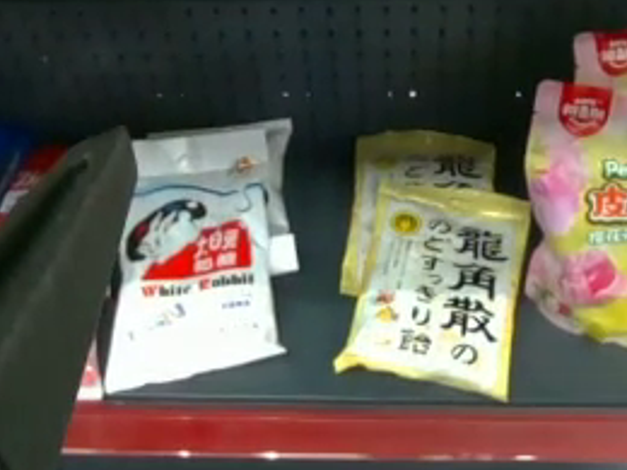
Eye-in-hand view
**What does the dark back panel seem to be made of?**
It seems to be made of perforated metal.

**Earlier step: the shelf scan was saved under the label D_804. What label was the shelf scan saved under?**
D_804

**please estimate depth for the white packet seen at (196, 254)
Report lengths in millimeters. Answer in a sentence.**
From where the picture was taken, the white packet seen at (196, 254) is about 654 mm away.

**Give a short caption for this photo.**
Candy bags on a store shelf

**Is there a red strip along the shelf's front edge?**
Yes, a red strip runs along the front edge of the shelf.

